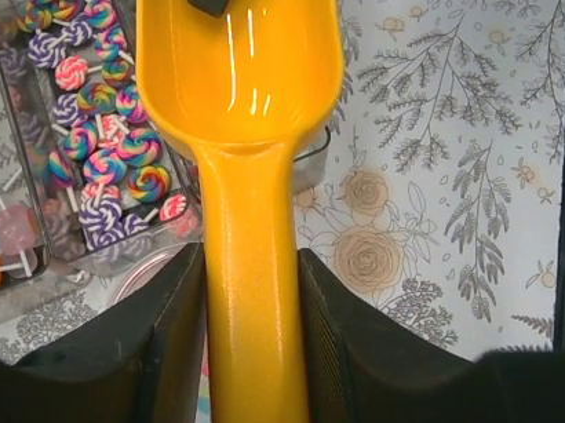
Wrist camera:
Query: In terms of distance to the camera, which is greater: the scoop or the lollipop at (146, 181)?
Result: lollipop
Query: Can I get the width of the lollipop at (146, 181) (mm)? Digits only.
Result: 27
